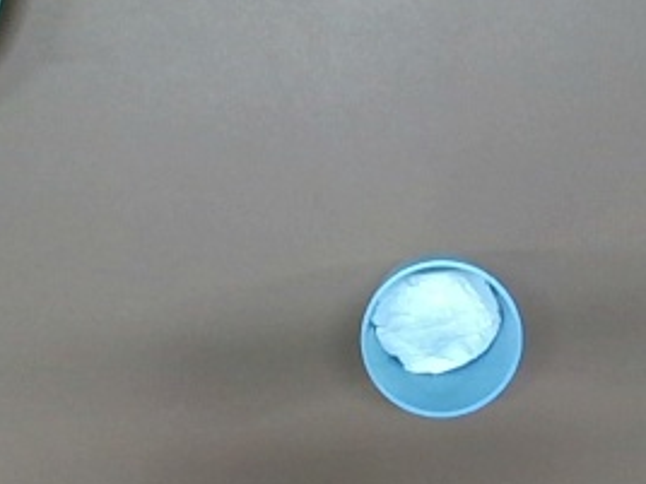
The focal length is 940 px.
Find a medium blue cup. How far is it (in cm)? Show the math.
Location: (430, 396)
Endpoints: (362, 338), (521, 338)
Size in the image = 521 - 362 = 159 px
Real size ≈ 9.2 cm
Distance from the camera = focal length · real size / size in the image = 940 · 9.2 / 159 = 54.4 cm
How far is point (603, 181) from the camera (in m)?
0.541
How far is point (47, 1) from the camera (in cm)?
52.4
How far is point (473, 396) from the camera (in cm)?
54.0
